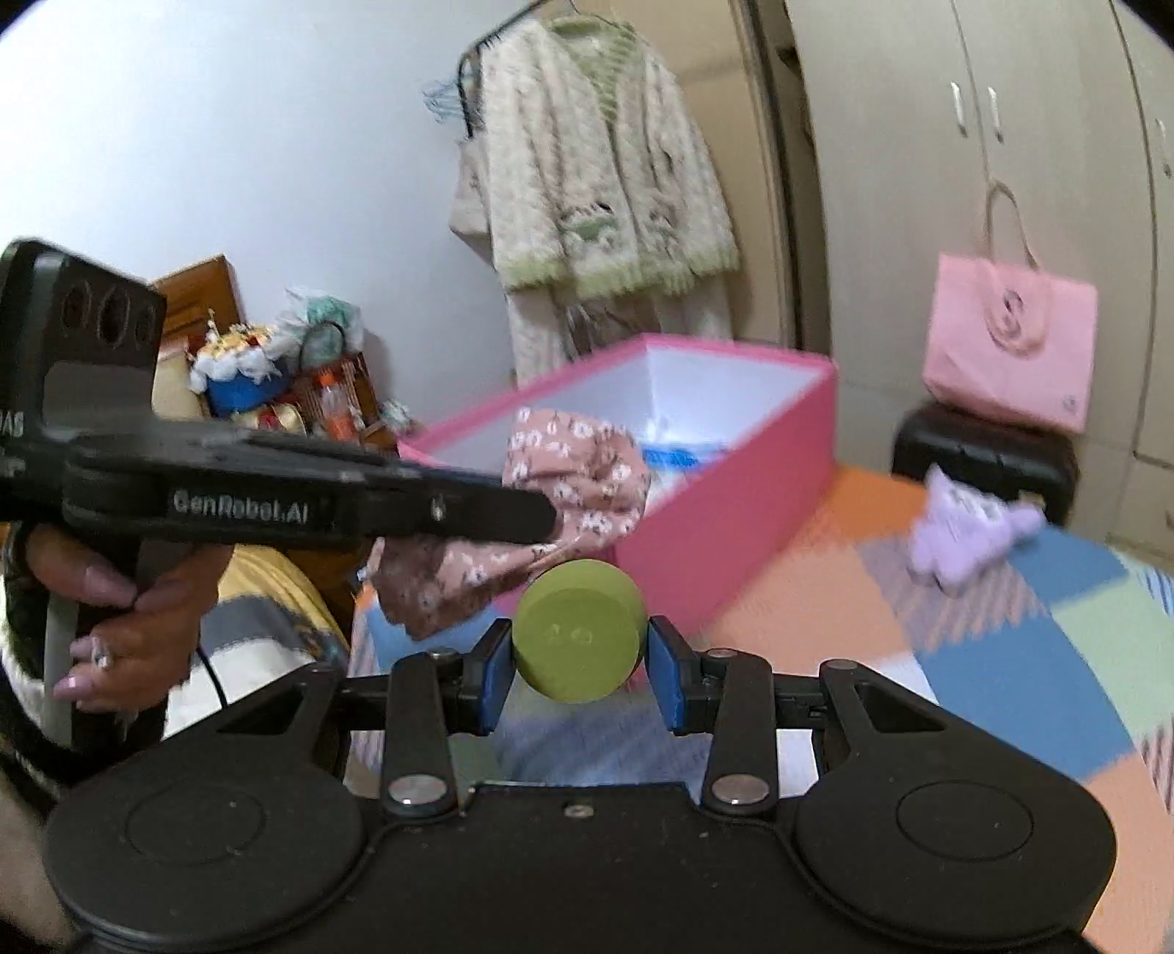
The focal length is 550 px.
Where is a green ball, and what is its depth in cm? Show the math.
Location: (577, 632)
Endpoints: (579, 560), (579, 702)
Size in pixels = 702 - 560 = 142 px
Real size ≈ 3.7 cm
Depth = focal length · real size / size in pixels = 550 · 3.7 / 142 = 14.3 cm
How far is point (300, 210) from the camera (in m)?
1.158
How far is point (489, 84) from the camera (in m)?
0.831
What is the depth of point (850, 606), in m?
0.318
